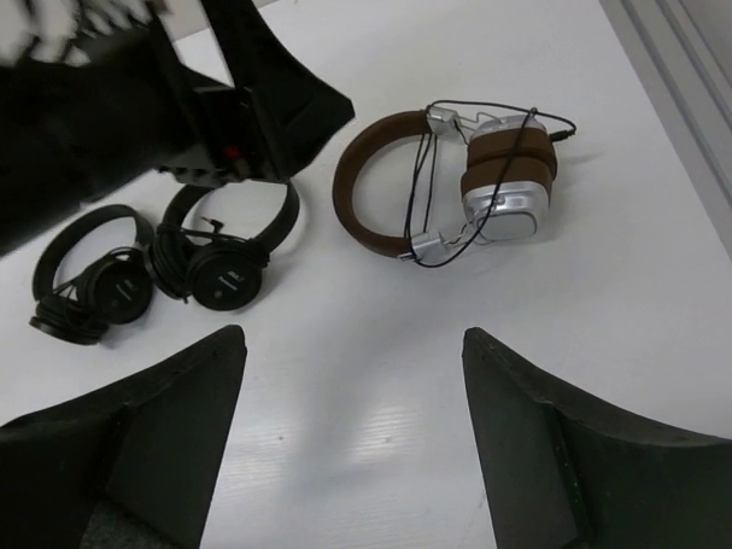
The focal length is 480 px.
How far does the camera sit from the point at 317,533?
0.386 m

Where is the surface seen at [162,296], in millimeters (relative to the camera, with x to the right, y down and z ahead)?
(-221, 24, 514)

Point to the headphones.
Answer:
(456, 184)

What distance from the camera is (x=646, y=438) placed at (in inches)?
2.50

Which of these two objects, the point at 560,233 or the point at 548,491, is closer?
the point at 548,491

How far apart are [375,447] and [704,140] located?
0.396m

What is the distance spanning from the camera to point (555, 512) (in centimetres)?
7.5

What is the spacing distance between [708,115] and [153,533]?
0.524 meters

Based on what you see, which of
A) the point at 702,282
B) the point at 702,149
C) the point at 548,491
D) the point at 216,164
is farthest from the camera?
the point at 702,149

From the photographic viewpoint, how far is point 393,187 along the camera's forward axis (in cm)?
48.0

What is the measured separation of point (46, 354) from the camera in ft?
1.743

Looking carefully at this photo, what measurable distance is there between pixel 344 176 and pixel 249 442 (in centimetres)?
26.8

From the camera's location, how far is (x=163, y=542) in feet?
0.307

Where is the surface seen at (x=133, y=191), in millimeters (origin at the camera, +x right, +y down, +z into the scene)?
(-286, -102, 581)

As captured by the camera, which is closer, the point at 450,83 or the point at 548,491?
the point at 548,491

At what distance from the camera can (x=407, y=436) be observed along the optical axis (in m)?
0.393

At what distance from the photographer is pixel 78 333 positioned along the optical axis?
47.3 centimetres

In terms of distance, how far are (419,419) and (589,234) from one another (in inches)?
8.54
